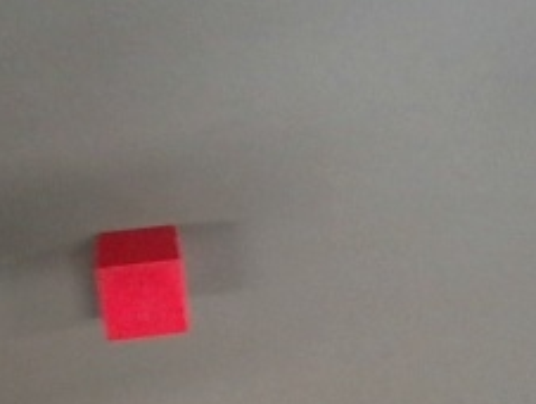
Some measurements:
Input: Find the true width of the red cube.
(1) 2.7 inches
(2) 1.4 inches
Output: 2
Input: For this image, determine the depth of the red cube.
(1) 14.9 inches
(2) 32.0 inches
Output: 1
